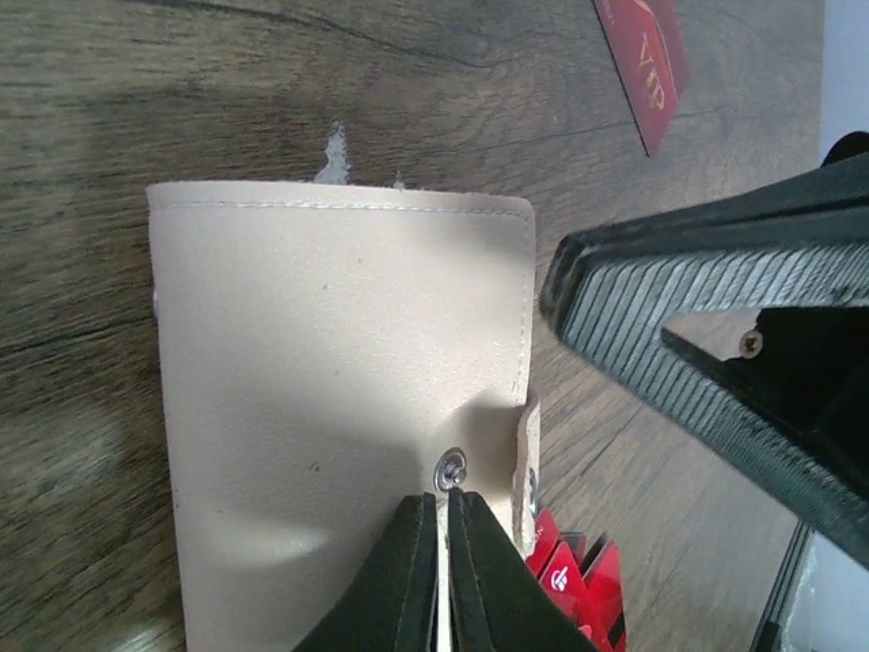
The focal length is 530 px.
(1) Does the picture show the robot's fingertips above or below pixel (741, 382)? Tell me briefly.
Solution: The robot's fingertips appear below pixel (741, 382) in the picture.
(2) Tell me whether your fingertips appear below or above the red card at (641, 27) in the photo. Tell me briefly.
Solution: In the photo, the fingertips are below the red card at (641, 27).
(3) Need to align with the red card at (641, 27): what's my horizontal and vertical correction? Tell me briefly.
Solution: Move the gripper 72 mm to the right and 91 mm up.
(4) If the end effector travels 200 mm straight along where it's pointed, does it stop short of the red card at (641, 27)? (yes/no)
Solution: No.
